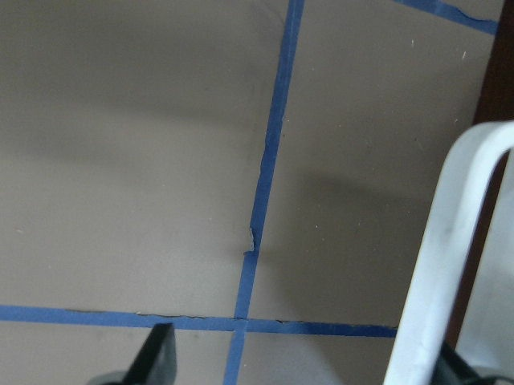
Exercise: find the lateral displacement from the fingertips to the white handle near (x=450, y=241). Approximately 5.8 centimetres right.
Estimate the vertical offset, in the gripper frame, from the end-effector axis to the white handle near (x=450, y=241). Should be 4.3 centimetres up.
